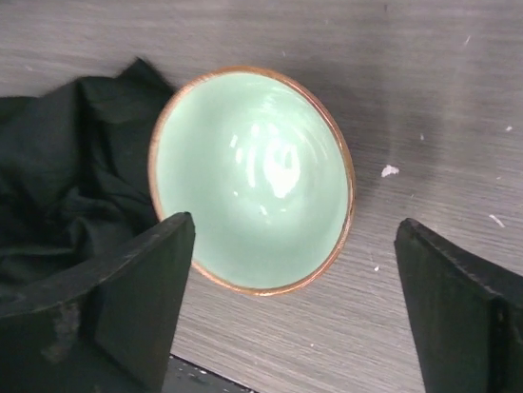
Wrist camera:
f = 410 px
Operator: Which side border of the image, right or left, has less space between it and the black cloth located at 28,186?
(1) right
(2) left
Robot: 2
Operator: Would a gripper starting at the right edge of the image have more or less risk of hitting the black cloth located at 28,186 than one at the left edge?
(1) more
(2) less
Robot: 2
